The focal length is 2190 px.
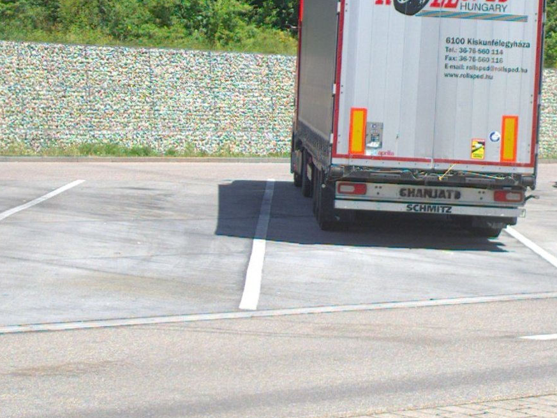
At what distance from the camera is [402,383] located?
1318cm

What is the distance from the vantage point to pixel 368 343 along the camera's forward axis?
52.3 feet

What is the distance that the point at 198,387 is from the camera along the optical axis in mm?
12838

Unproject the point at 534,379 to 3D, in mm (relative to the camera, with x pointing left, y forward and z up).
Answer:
(-1587, 13515, -1044)

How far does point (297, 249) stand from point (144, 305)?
22.1ft

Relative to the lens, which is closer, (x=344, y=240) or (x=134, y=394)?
(x=134, y=394)

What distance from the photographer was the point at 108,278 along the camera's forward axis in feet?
70.0

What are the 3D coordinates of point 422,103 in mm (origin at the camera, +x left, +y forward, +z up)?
(-1773, 26855, 1289)

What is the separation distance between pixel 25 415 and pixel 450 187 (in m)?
15.8

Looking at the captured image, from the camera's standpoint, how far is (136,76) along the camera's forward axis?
52456mm

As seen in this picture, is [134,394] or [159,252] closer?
[134,394]

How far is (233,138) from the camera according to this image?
5434cm

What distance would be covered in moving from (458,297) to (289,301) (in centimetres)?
200

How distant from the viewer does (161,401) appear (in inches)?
480

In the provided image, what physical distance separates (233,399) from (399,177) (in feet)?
48.2

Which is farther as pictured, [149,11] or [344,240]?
[149,11]

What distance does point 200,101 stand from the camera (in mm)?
53839

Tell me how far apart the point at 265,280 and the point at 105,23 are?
32.8 metres

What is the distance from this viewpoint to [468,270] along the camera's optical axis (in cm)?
2392

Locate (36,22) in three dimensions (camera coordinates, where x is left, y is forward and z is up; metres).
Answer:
(5.82, 52.54, 4.45)

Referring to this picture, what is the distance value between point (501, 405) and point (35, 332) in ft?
21.4

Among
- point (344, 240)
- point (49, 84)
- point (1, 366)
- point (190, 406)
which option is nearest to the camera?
point (190, 406)

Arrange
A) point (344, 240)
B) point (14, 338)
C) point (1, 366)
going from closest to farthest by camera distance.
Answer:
1. point (1, 366)
2. point (14, 338)
3. point (344, 240)
